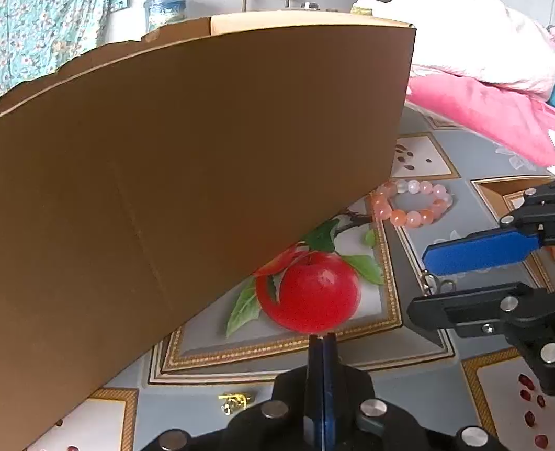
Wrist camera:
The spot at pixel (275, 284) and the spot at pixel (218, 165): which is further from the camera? the spot at pixel (275, 284)
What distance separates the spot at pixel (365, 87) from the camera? 142 mm
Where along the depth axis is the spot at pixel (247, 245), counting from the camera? 141 mm
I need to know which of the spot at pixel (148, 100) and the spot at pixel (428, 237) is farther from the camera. the spot at pixel (428, 237)
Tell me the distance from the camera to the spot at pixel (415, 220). 174 mm
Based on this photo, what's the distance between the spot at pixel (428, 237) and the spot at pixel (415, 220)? 13 mm
